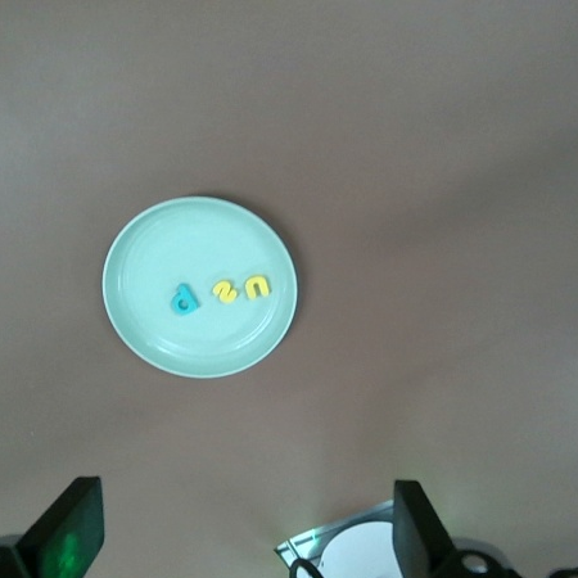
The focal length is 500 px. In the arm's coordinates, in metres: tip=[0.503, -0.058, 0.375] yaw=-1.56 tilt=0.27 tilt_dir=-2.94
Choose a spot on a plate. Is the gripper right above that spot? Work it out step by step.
Plate: at (198, 275)
Going straight down, the gripper lands at: (251, 235)
Gap right in the picture ≈ -0.057 m
Gap up in the picture ≈ -0.042 m
Picture right, in the arm's axes = (cos(yaw), sin(yaw)) = (cos(-1.56), sin(-1.56)) = (0.011, -1.000)
Picture up, in the arm's axes = (-sin(yaw), cos(yaw)) = (1.000, 0.011)
Move = gap right × picture right + gap up × picture up = -0.057 × (0.011, -1.000) + (-0.042) × (1.000, 0.011) = (-0.043, 0.057) m
Goal = tip + move = (0.503, -0.058) + (-0.043, 0.057) = (0.460, -0.001) m
Length of the move = √((-0.043)² + 0.057²) = 0.071 m
Lined up (within 0.02 m)? 0.071 ≥ 0.02, so no
